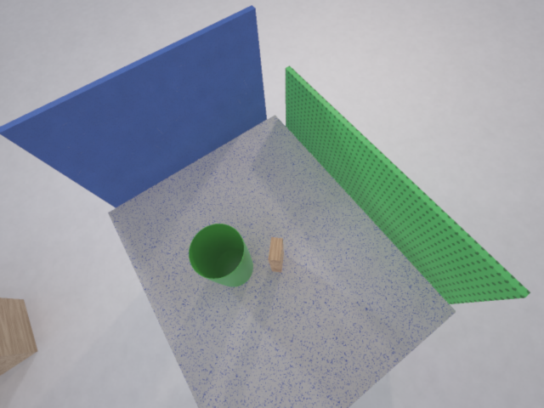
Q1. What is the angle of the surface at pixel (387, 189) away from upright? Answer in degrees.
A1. 0

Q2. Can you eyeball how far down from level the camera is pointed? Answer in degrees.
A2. 67

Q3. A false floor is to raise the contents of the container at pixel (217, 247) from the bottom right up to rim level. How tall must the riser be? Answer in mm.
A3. 223

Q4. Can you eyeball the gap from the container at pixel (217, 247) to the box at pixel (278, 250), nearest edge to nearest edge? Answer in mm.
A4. 53

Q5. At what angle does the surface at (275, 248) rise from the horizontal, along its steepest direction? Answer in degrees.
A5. 0

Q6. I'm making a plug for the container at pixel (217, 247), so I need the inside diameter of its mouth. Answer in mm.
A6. 129

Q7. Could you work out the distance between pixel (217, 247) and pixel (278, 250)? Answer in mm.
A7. 216

